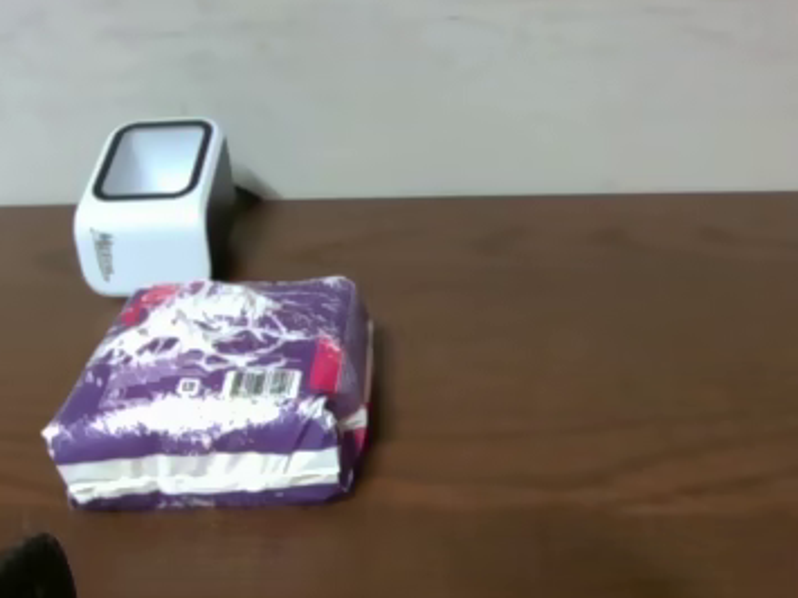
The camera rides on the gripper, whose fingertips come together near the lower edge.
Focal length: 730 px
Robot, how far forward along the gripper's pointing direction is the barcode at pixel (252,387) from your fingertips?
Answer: ~19.6 cm.
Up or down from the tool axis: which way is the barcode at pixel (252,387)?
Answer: Down.
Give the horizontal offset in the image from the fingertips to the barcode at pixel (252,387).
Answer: Left: 7.2 cm.
